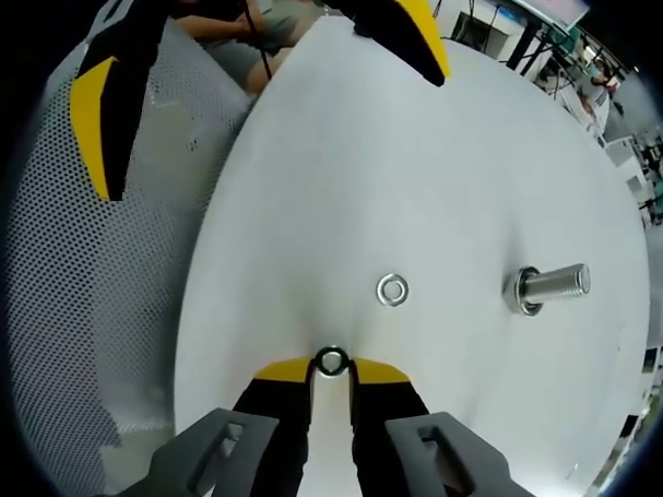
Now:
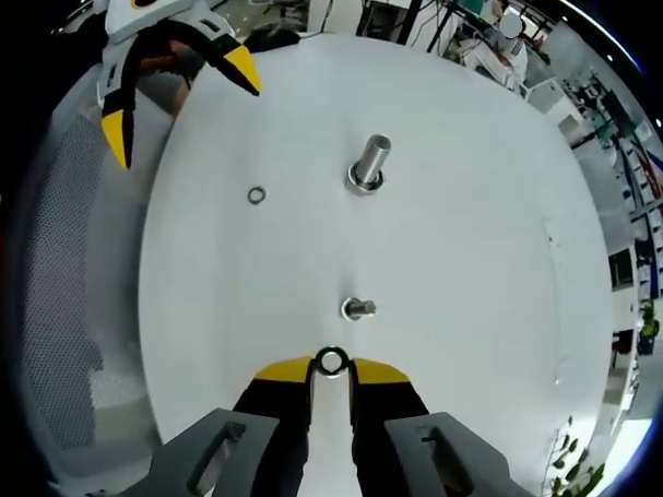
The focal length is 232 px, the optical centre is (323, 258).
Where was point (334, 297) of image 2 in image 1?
hidden
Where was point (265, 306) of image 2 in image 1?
hidden
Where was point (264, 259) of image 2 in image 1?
hidden
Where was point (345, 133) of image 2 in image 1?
[507, 205]
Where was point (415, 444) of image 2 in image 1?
on the gripper
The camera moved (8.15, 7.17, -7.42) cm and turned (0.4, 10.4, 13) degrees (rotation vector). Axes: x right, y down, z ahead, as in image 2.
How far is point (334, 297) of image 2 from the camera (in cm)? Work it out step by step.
In image 1: hidden, so can't triangulate
Depth by eye ≈ 19.4 cm
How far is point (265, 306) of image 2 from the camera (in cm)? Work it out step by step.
In image 1: hidden, so can't triangulate
Depth by eye ≈ 18.6 cm
